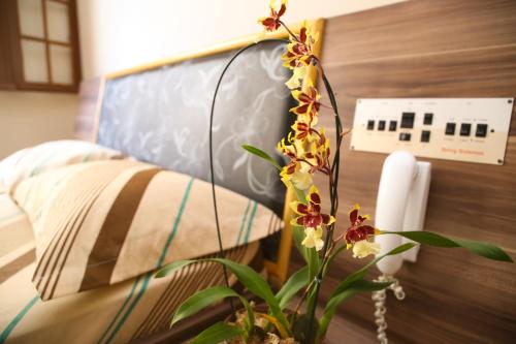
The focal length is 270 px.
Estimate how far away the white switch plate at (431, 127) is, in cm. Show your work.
Endpoints: (353, 116), (508, 132)
True size ≈ 29.1 cm
Size in the image = √((508 − 353)² + (132 − 116)²) = 156 px
Distance from the camera = focal length × true size ÷ size in the image = 270 × 29.1 ÷ 156 = 50.4 cm
